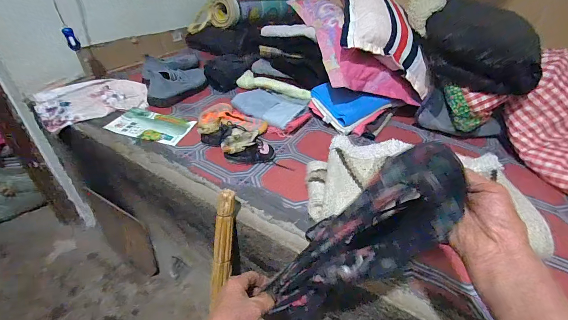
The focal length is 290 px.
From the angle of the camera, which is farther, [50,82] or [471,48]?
[50,82]

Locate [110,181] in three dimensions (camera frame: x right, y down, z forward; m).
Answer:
(-0.534, 0.067, 0.892)

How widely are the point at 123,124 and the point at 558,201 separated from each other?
3.743 feet

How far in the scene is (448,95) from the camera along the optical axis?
0.79 metres

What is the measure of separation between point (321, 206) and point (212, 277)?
0.891 feet

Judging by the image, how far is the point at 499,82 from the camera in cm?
69.9

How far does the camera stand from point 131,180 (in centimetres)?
77.3

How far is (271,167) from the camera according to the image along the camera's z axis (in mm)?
687

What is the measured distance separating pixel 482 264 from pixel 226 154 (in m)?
0.54

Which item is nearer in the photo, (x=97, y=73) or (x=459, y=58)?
(x=459, y=58)

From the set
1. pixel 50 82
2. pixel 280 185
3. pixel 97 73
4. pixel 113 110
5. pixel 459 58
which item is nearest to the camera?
pixel 280 185

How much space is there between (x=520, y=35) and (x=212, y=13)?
1.06 metres

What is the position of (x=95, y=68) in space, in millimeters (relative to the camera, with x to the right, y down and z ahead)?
(-659, -320, 1016)

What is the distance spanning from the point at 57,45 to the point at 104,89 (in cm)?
18.9

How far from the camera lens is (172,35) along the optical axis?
1.25 m

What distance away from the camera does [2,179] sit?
3.621 feet

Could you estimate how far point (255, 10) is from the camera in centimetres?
131.2

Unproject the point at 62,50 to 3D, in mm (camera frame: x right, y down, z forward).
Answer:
(-696, -343, 910)

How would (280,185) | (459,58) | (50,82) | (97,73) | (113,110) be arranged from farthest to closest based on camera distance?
(97,73), (50,82), (113,110), (459,58), (280,185)

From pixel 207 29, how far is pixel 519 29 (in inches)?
43.23

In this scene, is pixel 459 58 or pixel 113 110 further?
pixel 113 110

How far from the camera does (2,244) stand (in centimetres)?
114.9

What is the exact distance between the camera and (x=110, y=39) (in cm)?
103.6
